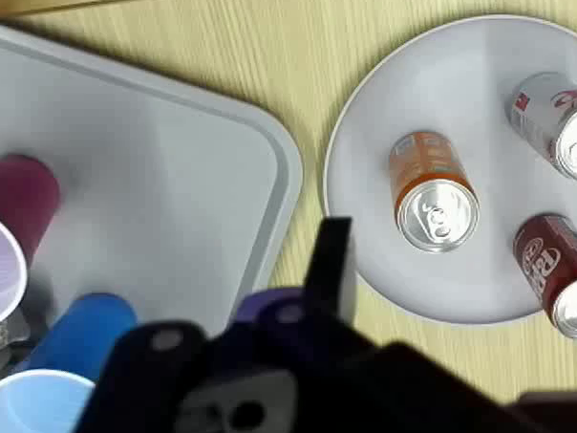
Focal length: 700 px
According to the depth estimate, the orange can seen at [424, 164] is 46.6 centimetres from the camera.
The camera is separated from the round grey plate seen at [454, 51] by 50.7 centimetres.
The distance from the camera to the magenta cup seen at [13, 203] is 48.1 centimetres.
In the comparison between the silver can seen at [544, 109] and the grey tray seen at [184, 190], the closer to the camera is the silver can.
